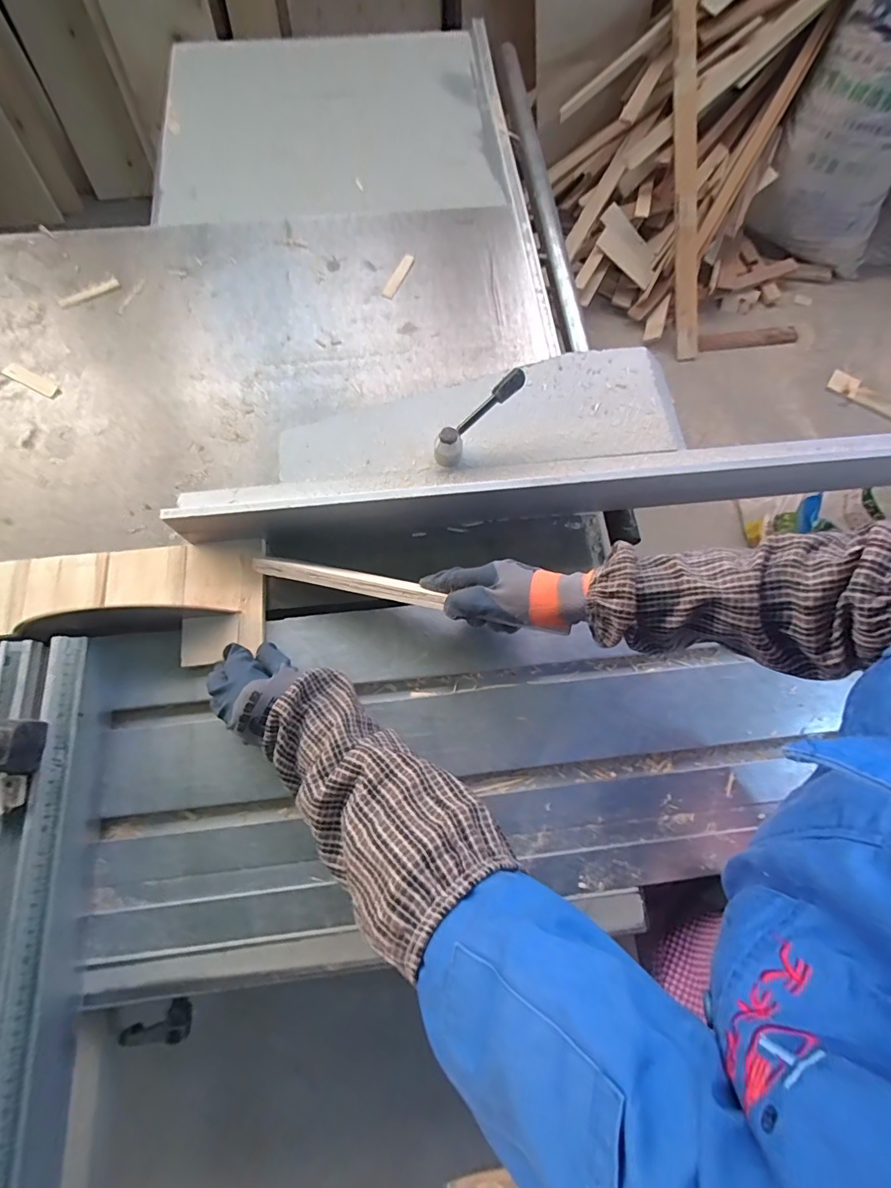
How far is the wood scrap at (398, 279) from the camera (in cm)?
70.7
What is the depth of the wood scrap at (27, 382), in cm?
65.0
